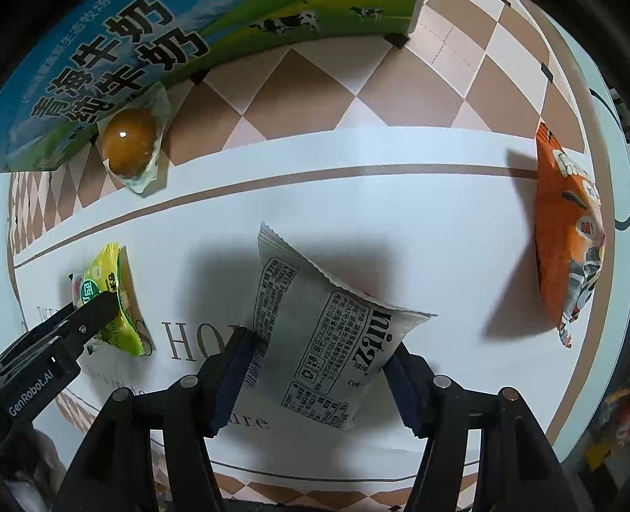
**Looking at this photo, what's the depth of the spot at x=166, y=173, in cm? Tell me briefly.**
The spot at x=166, y=173 lies at roughly 13.3 centimetres from the camera.

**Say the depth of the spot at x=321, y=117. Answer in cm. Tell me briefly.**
The spot at x=321, y=117 has a depth from the camera of 11.8 centimetres.

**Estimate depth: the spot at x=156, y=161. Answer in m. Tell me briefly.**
The z-distance from the camera to the spot at x=156, y=161 is 0.128 metres.

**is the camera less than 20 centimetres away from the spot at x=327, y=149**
yes

